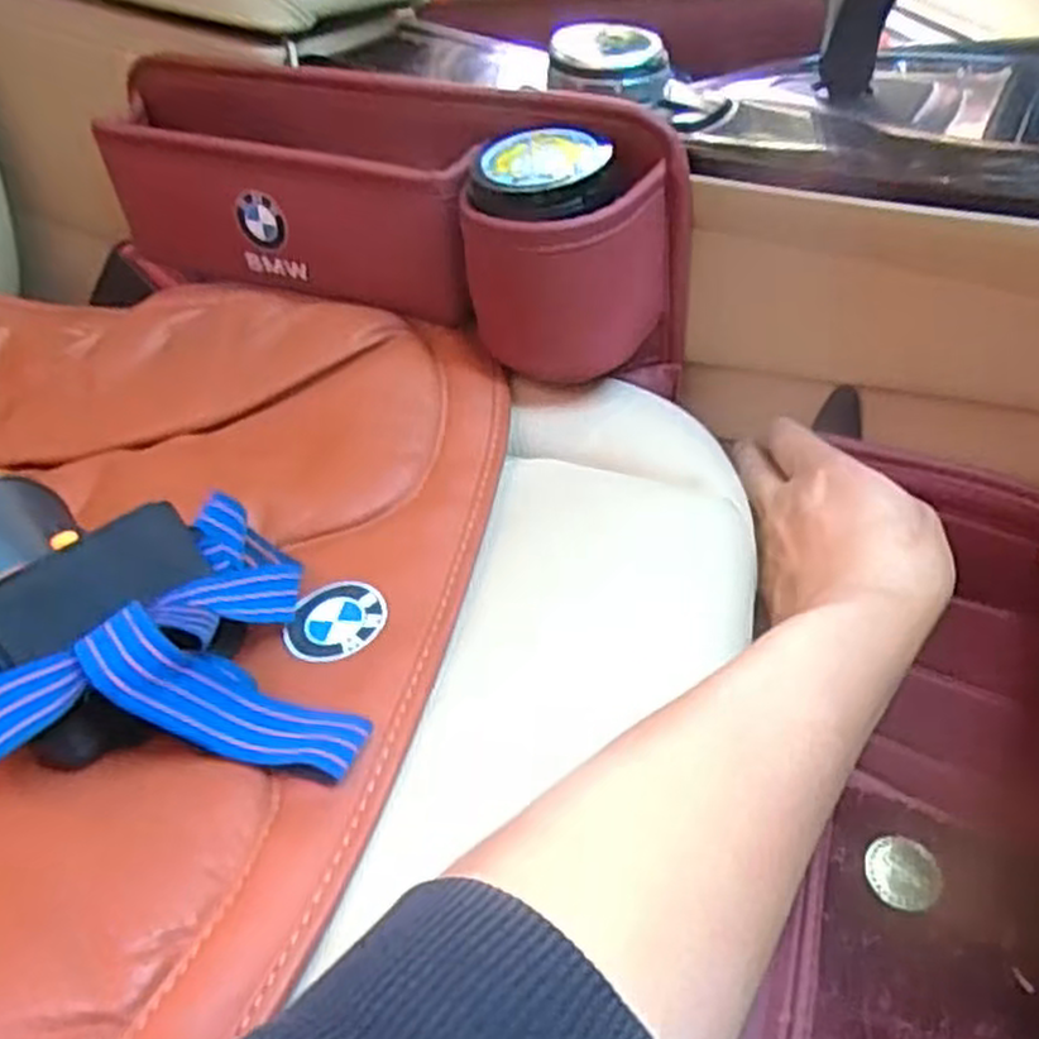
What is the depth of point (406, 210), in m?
0.429
